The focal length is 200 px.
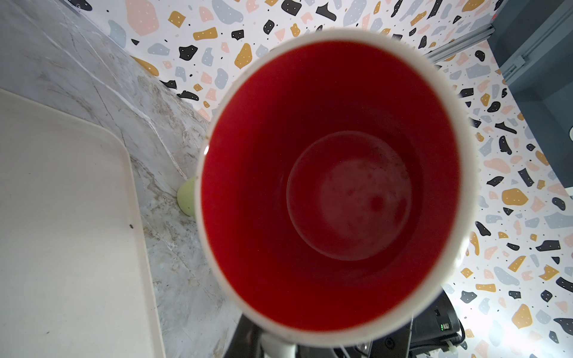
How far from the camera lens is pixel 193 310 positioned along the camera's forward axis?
323 mm

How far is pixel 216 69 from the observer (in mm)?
495

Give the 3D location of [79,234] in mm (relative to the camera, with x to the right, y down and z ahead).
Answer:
(-214, 47, 211)

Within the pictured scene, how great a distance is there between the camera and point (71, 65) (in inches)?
10.35

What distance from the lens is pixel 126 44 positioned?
1.264 ft

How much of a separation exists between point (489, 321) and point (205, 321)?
79.4 centimetres

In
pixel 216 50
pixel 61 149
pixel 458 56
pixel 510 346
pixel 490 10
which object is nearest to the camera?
pixel 61 149

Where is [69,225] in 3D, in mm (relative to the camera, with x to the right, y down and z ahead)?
(-219, 37, 205)

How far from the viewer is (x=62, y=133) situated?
0.23 meters

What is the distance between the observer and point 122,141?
0.30 metres

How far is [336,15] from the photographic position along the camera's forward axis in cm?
47.6

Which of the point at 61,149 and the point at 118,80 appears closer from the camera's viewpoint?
the point at 61,149

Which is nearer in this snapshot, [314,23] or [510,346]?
[314,23]

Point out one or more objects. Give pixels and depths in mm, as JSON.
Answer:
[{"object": "white handle", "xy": [277, 347], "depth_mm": 62}]

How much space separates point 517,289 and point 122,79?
3.555 ft

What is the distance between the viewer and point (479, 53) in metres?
0.71

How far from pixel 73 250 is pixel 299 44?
277 mm

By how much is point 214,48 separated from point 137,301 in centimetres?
46.8
